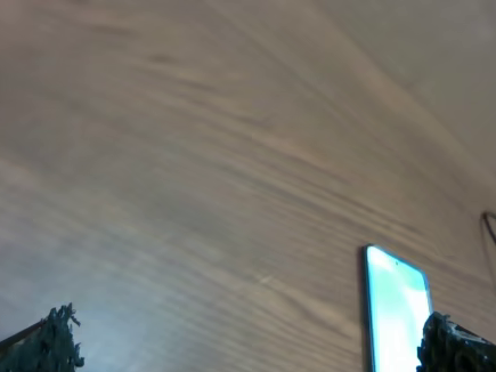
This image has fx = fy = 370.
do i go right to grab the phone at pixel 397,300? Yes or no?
Yes
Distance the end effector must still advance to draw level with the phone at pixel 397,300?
Approximately 14.8 centimeters
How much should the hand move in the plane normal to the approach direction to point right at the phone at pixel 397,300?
Right 10.9 centimeters, down 11.4 centimeters
